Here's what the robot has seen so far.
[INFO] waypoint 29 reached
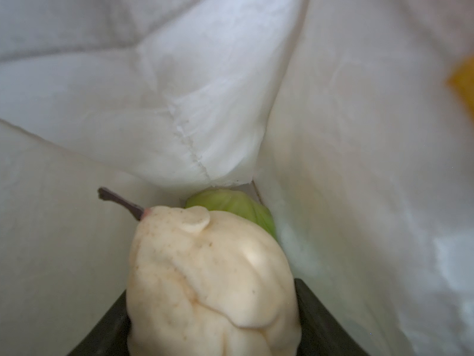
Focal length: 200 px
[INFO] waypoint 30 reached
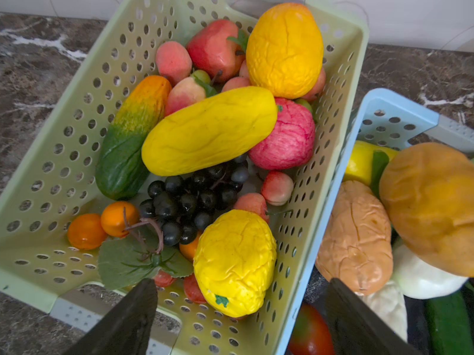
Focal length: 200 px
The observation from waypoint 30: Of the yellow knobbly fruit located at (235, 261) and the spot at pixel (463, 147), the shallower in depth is the yellow knobbly fruit located at (235, 261).
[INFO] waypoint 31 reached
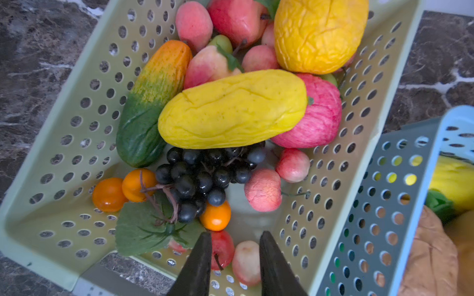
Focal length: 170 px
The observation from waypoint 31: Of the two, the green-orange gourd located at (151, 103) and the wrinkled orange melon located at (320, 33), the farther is the green-orange gourd.
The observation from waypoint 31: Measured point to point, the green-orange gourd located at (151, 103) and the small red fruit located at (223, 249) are 0.145 m apart.
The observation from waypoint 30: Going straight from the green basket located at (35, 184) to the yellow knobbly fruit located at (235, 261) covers 0.163 m.
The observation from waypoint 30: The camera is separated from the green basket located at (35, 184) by 0.156 m.
